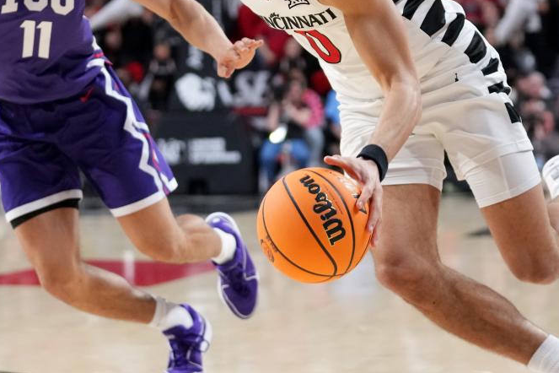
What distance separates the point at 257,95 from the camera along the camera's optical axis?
15.6 metres

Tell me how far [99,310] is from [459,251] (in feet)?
14.7

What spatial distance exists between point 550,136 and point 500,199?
10.2m

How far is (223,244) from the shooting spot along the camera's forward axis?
558cm

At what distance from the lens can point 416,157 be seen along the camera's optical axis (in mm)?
4377

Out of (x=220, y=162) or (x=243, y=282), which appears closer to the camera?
(x=243, y=282)

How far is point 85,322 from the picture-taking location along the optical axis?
6494mm

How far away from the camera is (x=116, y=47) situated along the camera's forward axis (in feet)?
53.2

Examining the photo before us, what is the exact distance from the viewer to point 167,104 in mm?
15196

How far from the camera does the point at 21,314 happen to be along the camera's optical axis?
265 inches

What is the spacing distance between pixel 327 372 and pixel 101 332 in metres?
1.45

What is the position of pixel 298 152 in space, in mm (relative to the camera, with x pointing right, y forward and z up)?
(212, 14617, 376)

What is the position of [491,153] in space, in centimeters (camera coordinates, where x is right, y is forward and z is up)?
(69, 434, 11)

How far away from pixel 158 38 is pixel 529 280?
1176 cm

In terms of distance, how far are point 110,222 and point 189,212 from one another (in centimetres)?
129

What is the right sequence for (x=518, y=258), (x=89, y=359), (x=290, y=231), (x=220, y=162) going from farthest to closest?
(x=220, y=162) → (x=89, y=359) → (x=518, y=258) → (x=290, y=231)

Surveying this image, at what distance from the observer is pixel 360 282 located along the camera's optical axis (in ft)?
26.3

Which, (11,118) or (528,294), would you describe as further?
(528,294)

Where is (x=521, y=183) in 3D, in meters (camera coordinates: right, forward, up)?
(0.78, 4.32, 0.01)

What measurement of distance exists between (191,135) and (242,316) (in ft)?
29.2

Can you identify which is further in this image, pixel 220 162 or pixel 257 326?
pixel 220 162

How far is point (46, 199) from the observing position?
16.5 feet

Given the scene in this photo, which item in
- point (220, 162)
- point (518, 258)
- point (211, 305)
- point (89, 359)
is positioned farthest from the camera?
point (220, 162)
